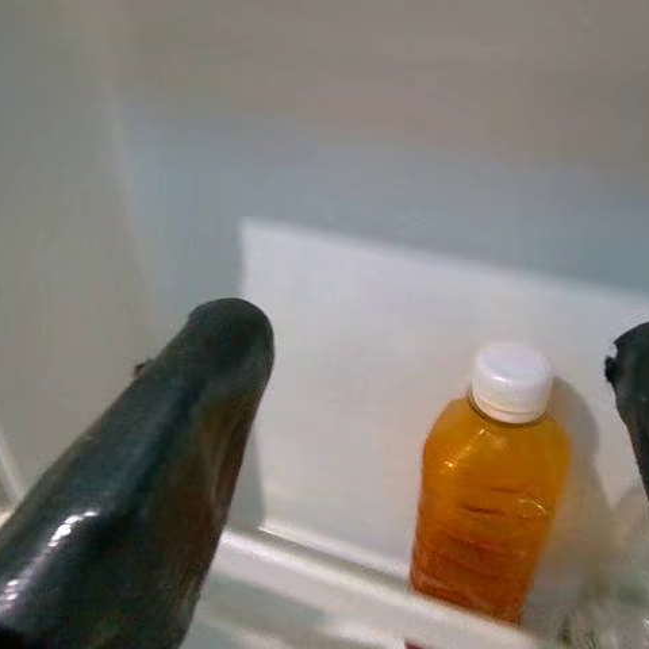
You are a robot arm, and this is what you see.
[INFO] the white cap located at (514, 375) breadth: 0.029 meters
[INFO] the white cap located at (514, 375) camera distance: 0.199 meters
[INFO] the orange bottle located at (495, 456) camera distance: 0.210 meters
